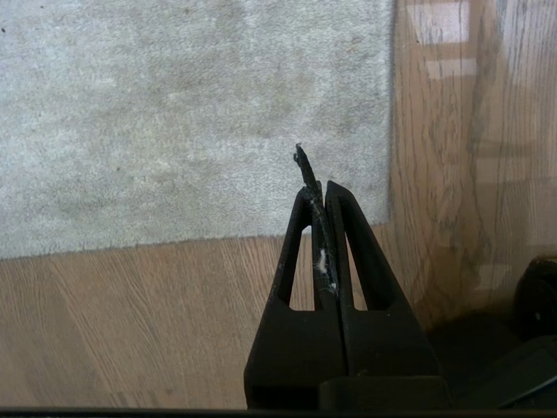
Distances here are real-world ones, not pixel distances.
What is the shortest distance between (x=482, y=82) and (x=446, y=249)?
0.722 feet

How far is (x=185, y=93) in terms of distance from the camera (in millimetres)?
437

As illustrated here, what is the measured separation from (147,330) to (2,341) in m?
0.246

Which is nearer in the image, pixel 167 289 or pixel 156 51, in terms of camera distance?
pixel 156 51

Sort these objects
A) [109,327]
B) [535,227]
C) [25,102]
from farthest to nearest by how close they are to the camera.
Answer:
[109,327] > [535,227] > [25,102]

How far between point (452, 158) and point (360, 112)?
13.7 centimetres

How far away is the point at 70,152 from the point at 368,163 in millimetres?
367

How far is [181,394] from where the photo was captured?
0.646 meters

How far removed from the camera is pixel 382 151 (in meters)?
0.452

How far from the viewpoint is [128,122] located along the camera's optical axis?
0.455 meters

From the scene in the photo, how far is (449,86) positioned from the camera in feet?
1.410

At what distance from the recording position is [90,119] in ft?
1.496

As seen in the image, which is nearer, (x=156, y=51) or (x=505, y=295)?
(x=156, y=51)

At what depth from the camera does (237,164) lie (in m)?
0.467

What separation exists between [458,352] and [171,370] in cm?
44.3

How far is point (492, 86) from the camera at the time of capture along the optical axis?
427 mm

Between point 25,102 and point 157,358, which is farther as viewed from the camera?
point 157,358

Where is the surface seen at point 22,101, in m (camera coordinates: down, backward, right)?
(-0.127, -0.453, -0.303)

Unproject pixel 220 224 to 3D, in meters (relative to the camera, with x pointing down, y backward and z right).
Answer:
(0.020, -0.500, -0.076)

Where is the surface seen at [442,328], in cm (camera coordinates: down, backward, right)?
(18.1, -56.1, 24.8)

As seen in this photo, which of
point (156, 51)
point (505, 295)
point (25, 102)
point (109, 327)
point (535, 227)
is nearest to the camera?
point (156, 51)

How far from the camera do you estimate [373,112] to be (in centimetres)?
43.1

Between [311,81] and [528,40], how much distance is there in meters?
0.244
